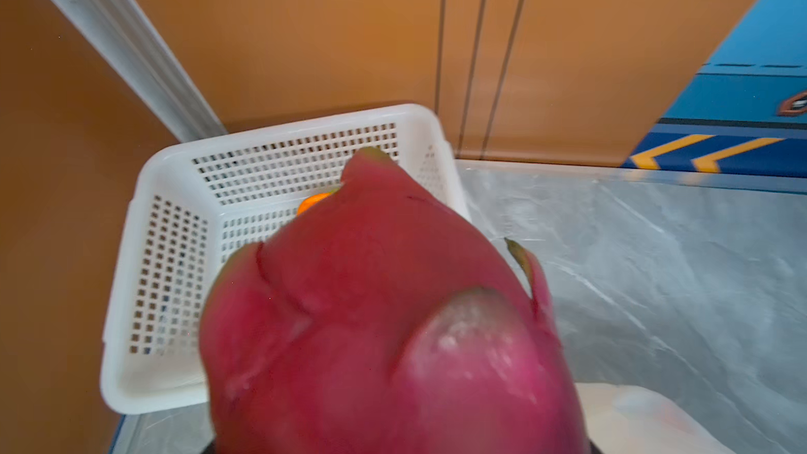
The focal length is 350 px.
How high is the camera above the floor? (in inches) roughly 17 in
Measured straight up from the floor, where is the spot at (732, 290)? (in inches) roughly 0 in
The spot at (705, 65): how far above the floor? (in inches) roughly 6 in
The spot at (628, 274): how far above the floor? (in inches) roughly 0 in
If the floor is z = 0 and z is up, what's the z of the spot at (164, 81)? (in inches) roughly 5 in
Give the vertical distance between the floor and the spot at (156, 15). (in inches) roughly 8 in
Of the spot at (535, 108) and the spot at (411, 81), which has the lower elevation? the spot at (535, 108)
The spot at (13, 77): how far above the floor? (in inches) roughly 9 in
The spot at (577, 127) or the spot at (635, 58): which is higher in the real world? the spot at (635, 58)
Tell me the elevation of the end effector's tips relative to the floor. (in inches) roughly 12 in
